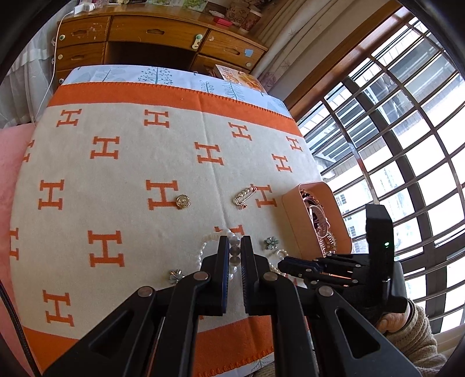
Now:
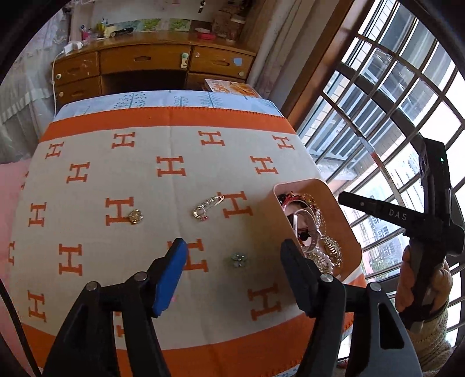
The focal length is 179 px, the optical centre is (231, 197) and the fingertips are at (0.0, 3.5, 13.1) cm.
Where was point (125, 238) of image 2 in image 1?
[172, 224]
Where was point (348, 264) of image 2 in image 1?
[340, 253]
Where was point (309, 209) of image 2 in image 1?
[319, 206]
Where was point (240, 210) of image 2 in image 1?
[268, 201]
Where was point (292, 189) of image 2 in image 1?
[304, 188]
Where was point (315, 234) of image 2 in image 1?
[324, 225]
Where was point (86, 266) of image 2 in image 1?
[129, 255]
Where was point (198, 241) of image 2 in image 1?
[239, 227]
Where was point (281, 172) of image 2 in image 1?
[294, 171]
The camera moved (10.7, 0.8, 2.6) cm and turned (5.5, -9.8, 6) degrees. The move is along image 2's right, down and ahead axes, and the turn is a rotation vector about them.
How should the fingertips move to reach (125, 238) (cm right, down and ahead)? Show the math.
In image 1: (172, 224)
Lens distortion: too large to triangulate
Depth by eye ≈ 20.1 cm
Right of the camera ≈ -13.9 cm
Down from the camera ≈ 5.5 cm
From the fingertips = (right, down, depth) - fingertips = (-13.9, 5.5, 20.1) - (0.0, 3.5, 13.1) = (-13.9, 2.0, 7.0) cm
Between the fingers? no
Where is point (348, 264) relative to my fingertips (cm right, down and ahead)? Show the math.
In image 1: (340, 253)
Lens distortion: too large to triangulate
Depth by eye ≈ 24.4 cm
Right of the camera ≈ 20.1 cm
Down from the camera ≈ 11.5 cm
From the fingertips = (right, down, depth) - fingertips = (20.1, 11.5, 24.4) - (0.0, 3.5, 13.1) = (20.1, 8.0, 11.3) cm
Between the fingers? no
